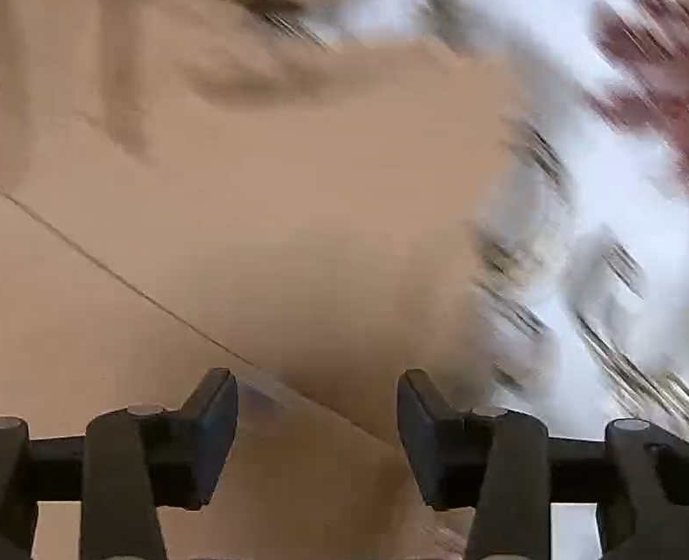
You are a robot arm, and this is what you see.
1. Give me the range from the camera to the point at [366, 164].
27.6 centimetres
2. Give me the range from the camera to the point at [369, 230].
26.8 centimetres
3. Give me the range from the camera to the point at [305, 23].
31.5 centimetres
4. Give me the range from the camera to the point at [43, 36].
28.4 centimetres
